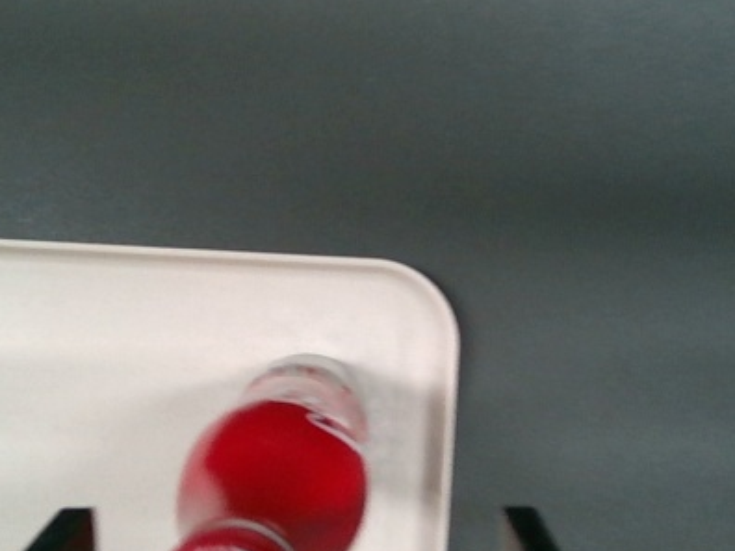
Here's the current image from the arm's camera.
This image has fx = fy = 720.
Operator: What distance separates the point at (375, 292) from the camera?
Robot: The point at (375, 292) lies at roughly 30.5cm from the camera.
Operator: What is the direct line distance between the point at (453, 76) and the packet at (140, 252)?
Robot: I don't see any packet in this image.
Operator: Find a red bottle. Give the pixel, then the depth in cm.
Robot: (273, 483), 17.7cm
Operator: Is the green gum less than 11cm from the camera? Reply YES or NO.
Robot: I can't spot any green gum.
